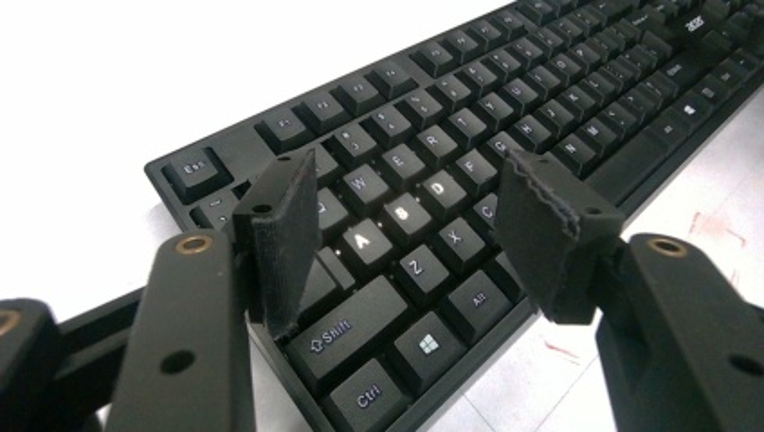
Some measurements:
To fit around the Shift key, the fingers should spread 18 mm.
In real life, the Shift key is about 38 mm long.
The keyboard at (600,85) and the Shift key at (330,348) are 183 mm apart.
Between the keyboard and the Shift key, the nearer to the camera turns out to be the Shift key.
